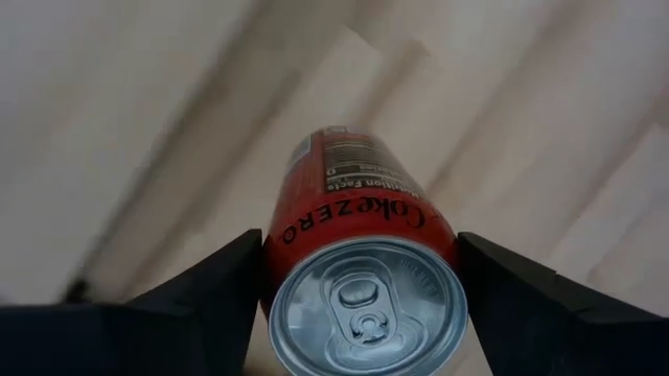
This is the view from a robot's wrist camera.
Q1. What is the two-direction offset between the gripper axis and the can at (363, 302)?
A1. left 0.3 cm; down 0.1 cm

